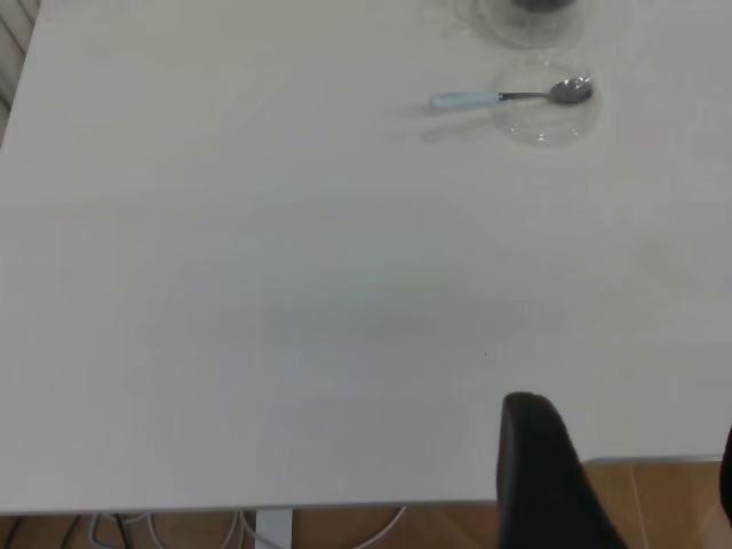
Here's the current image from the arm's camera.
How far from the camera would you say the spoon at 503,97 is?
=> about 57.8 centimeters
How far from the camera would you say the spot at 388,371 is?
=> about 48.0 centimeters
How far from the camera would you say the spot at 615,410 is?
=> about 46.4 centimeters
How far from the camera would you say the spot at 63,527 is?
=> about 97.5 centimeters
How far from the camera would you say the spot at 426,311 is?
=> about 49.8 centimeters
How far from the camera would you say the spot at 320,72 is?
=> about 59.5 centimeters
